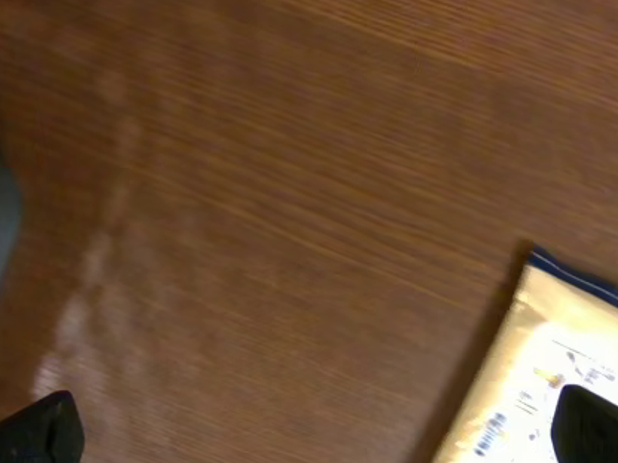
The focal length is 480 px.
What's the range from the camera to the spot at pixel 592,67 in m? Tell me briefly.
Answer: About 0.212 m.
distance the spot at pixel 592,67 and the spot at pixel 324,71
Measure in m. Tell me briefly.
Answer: ~0.120 m
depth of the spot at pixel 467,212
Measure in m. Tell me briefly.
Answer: 0.225 m.
